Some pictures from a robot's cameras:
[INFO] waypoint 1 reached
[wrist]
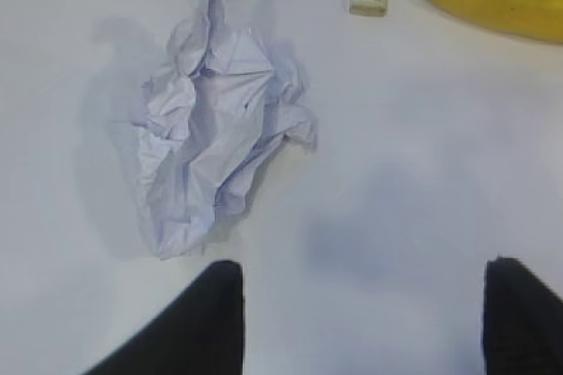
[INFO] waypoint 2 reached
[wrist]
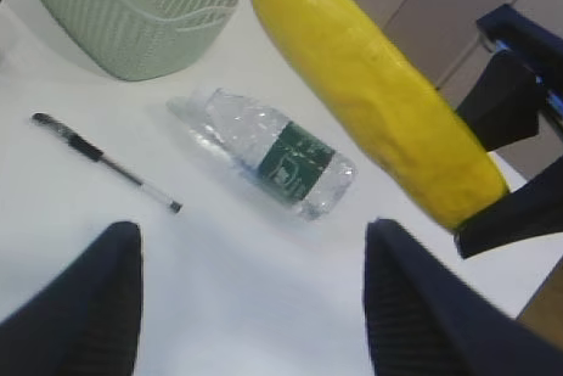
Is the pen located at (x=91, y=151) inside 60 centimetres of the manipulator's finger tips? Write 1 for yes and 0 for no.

1

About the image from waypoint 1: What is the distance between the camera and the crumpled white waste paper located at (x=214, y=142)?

29.9 centimetres.

